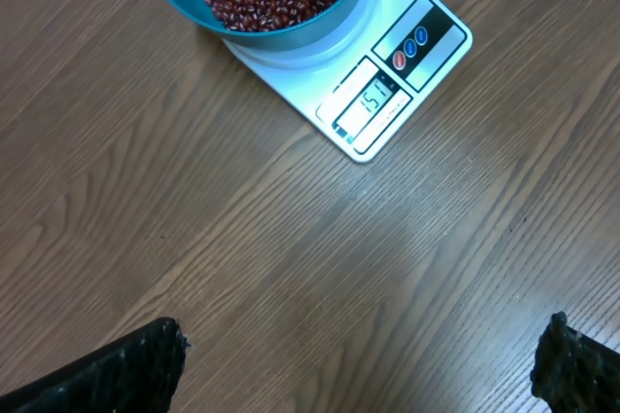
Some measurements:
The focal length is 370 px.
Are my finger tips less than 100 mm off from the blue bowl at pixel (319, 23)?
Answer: nope
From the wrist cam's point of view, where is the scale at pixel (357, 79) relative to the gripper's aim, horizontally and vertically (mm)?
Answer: 7 mm left, 30 mm up
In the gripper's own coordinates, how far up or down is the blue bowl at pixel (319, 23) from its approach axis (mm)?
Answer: 74 mm up
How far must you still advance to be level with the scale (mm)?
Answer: 266 mm
